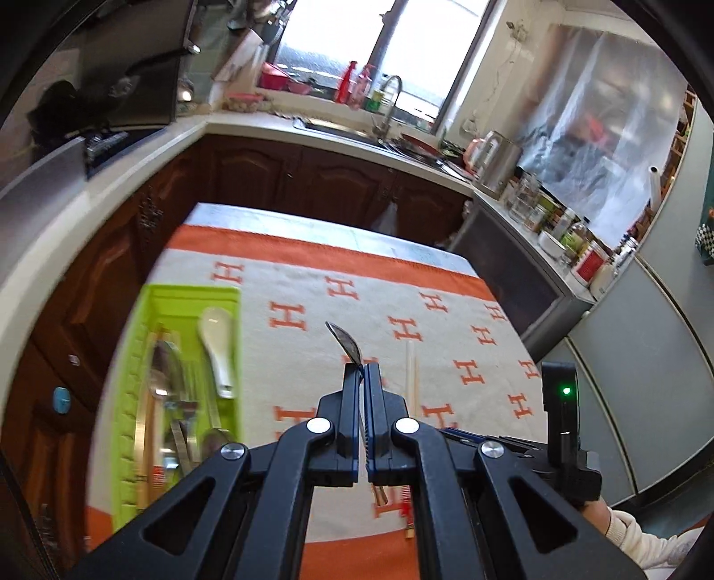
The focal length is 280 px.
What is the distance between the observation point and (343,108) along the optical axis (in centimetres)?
117.2

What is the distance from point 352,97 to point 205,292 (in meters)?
1.379

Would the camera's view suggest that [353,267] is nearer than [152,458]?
No

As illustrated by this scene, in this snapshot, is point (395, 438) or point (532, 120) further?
point (532, 120)

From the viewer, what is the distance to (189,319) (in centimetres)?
28.7

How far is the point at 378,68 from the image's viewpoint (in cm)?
110.4

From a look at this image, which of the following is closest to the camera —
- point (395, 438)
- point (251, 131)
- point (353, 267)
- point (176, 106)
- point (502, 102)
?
point (395, 438)

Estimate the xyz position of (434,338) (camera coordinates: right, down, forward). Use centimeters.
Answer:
(12.5, 5.7, 41.7)

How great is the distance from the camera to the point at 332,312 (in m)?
0.385

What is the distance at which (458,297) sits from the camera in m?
0.531

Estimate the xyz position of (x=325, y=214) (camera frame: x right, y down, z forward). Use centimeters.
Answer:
(-11.4, -33.5, 101.5)

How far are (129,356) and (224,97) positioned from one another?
46.96 inches

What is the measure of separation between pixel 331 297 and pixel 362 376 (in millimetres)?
293

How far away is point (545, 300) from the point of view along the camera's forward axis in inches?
28.08

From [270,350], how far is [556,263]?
90.0cm

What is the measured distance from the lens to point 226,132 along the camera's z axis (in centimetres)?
69.9

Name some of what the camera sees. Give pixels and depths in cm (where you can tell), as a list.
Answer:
- metal spoon (346, 341)
- green utensil tray (134, 379): 19.1 cm
- white ceramic spoon (219, 348): 26.6 cm
- sink (348, 130)

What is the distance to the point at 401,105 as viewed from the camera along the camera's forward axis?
1.273 meters
